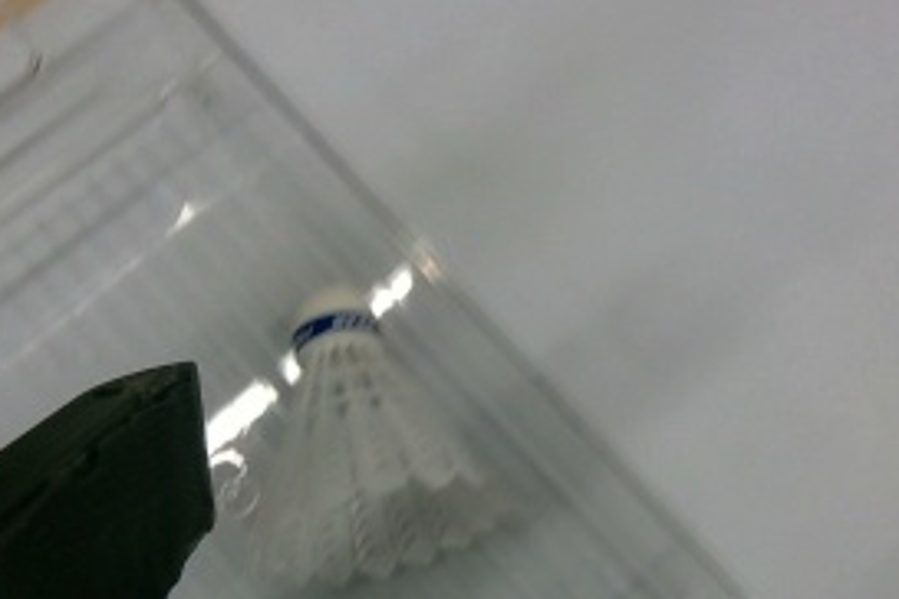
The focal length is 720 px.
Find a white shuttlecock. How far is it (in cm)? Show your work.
Pixel: (373, 501)
Endpoints: (253, 516), (418, 402)
Span in the image = √((418 − 253)² + (516 − 402)²) = 201 px
Real span ≈ 5.9 cm
Distance = focal length × real span ÷ span in the image = 720 × 5.9 ÷ 201 = 21.1 cm
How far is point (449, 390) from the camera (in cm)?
21.8
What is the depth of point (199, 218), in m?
0.229
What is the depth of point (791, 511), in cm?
21.2
